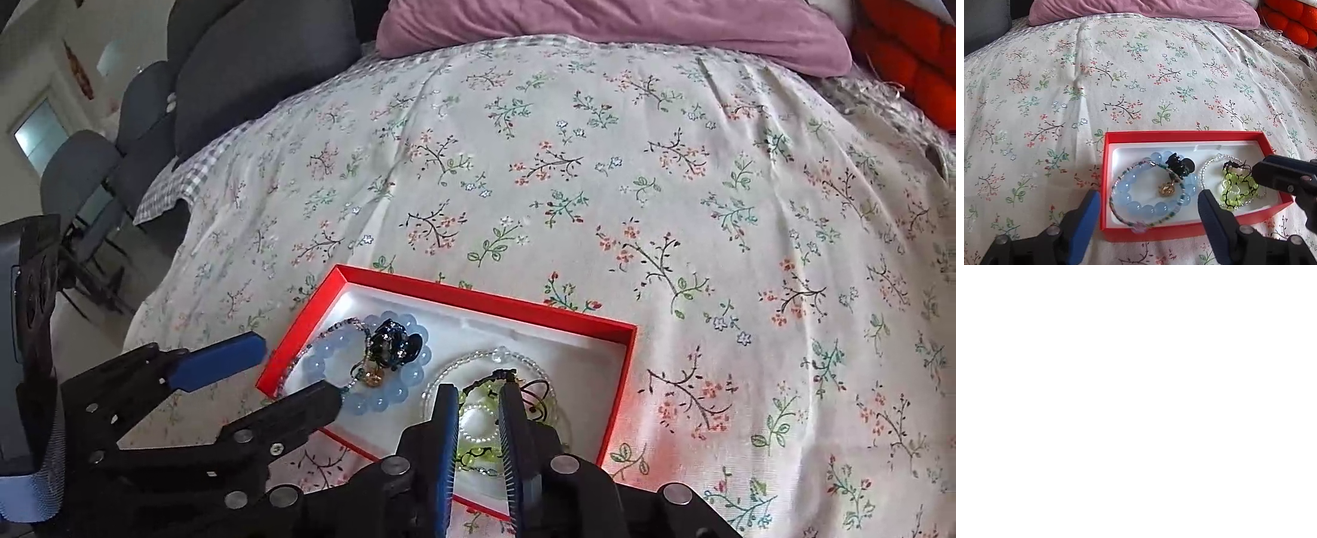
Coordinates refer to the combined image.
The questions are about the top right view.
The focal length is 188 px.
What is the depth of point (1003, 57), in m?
0.290
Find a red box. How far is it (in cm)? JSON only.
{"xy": [1180, 136], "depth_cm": 18.4}
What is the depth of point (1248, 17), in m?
0.505
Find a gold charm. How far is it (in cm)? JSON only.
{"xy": [1166, 189], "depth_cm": 16.1}
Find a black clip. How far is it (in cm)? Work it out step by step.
Location: (1180, 164)
Edge pixels: (1169, 156), (1191, 173)
Apparent span = √((1191 − 1169)² + (173 − 156)²) = 28 px
Real span ≈ 2.5 cm
Depth = focal length × real span ÷ apparent span = 188 × 2.5 ÷ 28 = 16.8 cm
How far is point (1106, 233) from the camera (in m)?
0.131
